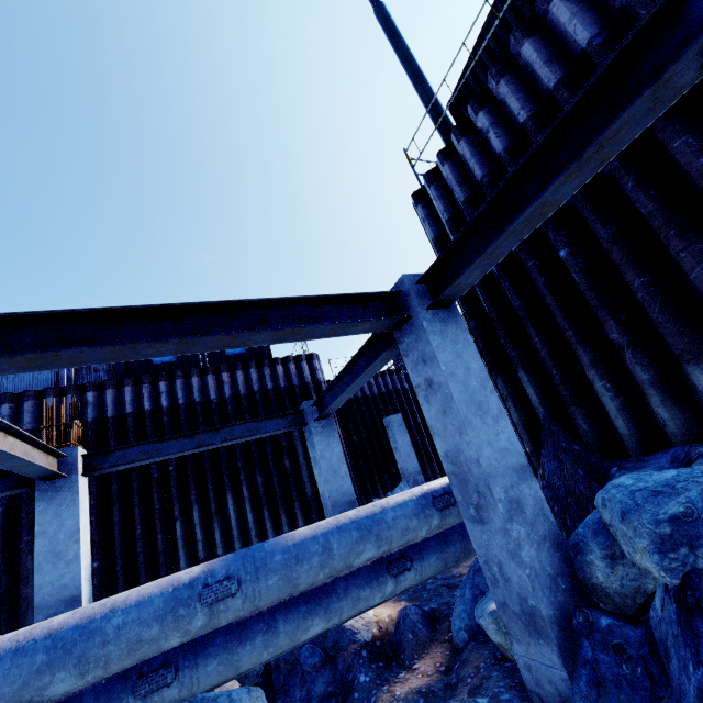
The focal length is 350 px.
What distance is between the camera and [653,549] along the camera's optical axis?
2.44 m

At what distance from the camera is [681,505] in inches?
95.6

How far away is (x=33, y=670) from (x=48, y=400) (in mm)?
9696

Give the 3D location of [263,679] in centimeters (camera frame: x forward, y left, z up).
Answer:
(579, 146, -540)

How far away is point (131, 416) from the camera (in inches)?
438

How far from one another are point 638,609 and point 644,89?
3.95 m

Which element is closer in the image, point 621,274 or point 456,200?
point 621,274

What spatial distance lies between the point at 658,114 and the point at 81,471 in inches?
354

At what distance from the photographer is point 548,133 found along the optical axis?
263 centimetres

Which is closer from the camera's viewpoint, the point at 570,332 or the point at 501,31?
the point at 570,332

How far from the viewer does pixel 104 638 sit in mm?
3441

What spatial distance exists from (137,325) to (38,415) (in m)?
10.5

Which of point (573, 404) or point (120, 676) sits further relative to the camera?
point (573, 404)

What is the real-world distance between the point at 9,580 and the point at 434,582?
10.4 meters

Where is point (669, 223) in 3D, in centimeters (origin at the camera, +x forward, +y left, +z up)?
(387, -350, 141)

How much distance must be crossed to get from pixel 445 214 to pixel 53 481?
8644mm

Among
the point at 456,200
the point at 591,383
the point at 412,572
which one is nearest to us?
the point at 591,383

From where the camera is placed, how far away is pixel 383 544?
15.7 feet

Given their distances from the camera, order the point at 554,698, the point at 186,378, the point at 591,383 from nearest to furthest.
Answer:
the point at 554,698, the point at 591,383, the point at 186,378

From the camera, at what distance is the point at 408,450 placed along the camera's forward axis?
47.2 ft

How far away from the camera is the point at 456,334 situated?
4.13 m

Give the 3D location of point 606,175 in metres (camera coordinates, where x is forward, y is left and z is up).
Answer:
(4.39, -3.19, 2.20)

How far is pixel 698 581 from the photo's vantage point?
2.27 meters
